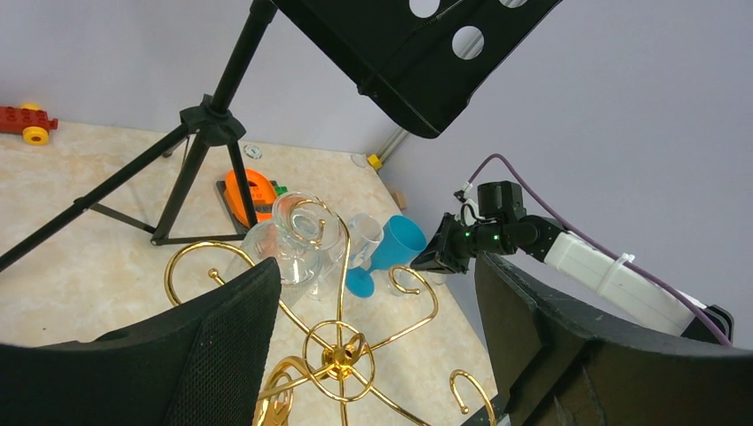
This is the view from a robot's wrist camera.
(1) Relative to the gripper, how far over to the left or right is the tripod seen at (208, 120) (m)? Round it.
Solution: 0.19 left
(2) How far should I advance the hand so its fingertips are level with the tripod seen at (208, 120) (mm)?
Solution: 256
